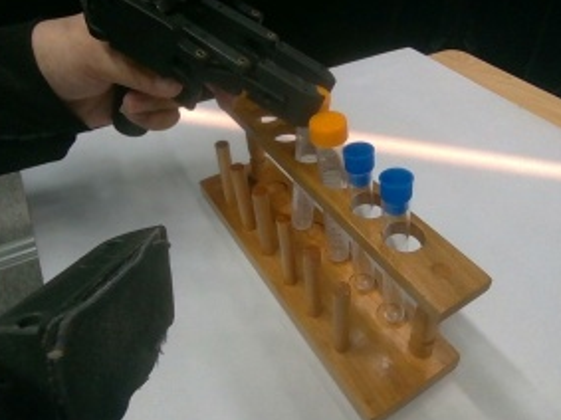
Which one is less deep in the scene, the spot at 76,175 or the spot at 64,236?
the spot at 64,236
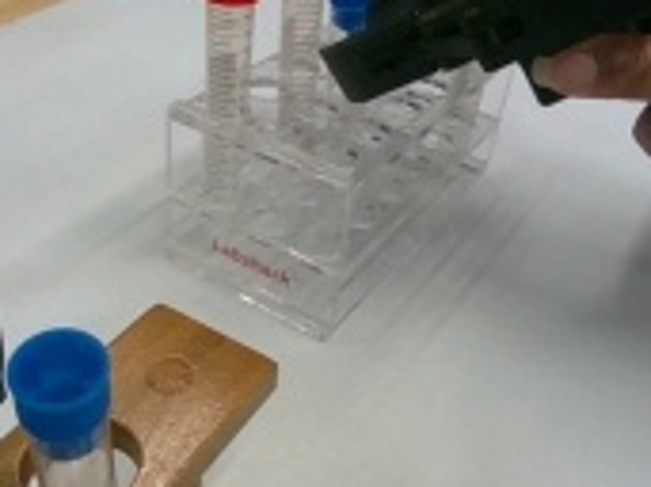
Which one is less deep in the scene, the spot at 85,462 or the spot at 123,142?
the spot at 85,462
